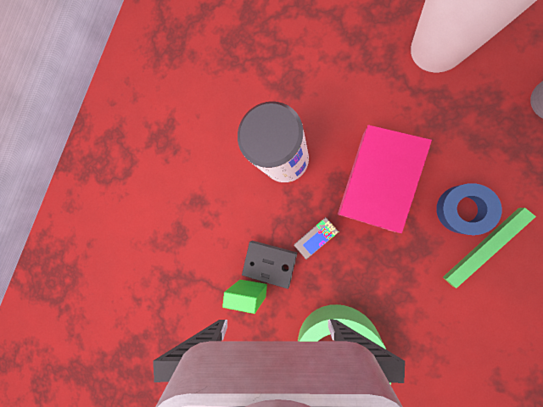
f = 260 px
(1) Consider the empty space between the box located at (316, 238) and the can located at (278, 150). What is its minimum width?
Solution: 66 millimetres
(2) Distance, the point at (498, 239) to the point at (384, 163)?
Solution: 163 millimetres
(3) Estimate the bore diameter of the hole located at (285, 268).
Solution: 10 millimetres
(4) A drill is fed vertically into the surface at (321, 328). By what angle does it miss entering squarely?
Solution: 0 deg
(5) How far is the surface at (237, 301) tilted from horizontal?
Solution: 0 deg
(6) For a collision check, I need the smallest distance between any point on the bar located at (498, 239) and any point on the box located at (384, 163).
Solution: 81 millimetres
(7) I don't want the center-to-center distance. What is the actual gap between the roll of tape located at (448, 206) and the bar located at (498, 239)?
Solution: 11 millimetres
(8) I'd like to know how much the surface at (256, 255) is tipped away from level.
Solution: 0 deg
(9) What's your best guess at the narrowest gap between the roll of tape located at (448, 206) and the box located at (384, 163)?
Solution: 40 millimetres
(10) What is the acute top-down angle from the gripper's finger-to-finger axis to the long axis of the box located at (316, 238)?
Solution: 41 deg
